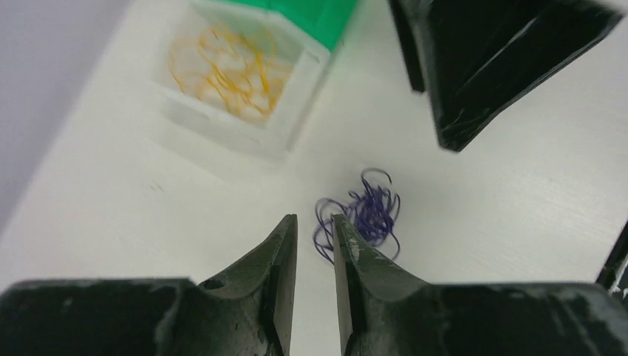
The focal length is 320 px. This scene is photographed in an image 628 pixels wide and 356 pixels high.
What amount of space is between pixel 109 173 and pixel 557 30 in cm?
52.5

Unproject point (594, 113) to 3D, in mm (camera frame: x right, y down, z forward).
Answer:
(237, -56, 273)

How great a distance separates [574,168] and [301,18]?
0.939 ft

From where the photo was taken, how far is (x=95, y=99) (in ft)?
1.67

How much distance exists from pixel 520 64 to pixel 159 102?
0.46m

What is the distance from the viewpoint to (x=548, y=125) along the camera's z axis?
283 millimetres

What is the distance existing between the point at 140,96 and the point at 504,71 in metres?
0.49

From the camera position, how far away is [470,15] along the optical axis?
4.49 inches

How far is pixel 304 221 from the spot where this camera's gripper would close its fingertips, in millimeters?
197

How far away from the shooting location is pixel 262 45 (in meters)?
0.38

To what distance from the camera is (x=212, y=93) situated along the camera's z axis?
1.353ft

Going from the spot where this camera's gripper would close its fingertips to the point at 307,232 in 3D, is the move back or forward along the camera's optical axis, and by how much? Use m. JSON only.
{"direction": "forward", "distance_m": 0.191}

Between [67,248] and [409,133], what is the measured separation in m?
0.50

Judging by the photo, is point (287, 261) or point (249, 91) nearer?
point (287, 261)

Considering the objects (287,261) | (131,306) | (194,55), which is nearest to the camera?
(131,306)

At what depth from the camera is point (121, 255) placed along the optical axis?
423 millimetres

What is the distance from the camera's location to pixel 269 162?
37.3 centimetres

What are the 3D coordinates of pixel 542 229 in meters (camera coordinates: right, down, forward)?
(0.190, 0.043, 0.269)

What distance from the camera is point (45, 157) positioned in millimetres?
522

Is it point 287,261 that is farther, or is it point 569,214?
point 569,214

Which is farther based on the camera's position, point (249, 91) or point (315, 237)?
point (249, 91)

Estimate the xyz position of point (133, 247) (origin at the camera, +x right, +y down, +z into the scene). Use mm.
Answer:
(-244, 90, 418)

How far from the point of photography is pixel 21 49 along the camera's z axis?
46.2cm

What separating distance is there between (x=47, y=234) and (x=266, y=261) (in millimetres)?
561

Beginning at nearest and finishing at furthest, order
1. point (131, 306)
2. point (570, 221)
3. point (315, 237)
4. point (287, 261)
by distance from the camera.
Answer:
point (131, 306)
point (287, 261)
point (570, 221)
point (315, 237)

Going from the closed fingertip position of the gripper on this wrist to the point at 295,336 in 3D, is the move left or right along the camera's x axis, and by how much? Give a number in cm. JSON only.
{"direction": "left", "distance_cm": 2.2}

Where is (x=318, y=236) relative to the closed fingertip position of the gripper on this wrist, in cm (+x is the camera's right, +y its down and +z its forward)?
(0.2, 4.2, 18.6)
